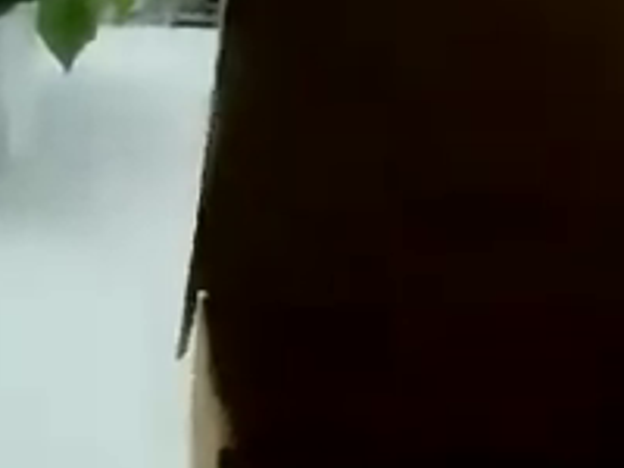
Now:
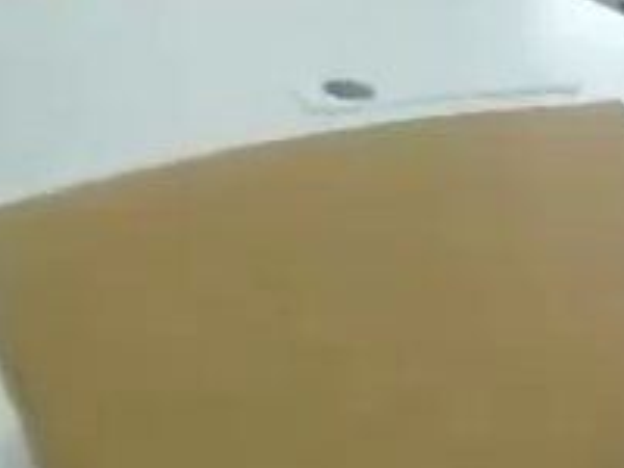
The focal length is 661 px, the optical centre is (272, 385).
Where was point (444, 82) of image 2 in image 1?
hidden
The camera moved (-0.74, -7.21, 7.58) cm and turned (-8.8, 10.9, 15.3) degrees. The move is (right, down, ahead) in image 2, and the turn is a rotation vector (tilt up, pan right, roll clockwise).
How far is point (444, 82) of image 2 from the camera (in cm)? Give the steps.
In image 1: hidden, so can't triangulate
Depth ≈ 49.1 cm
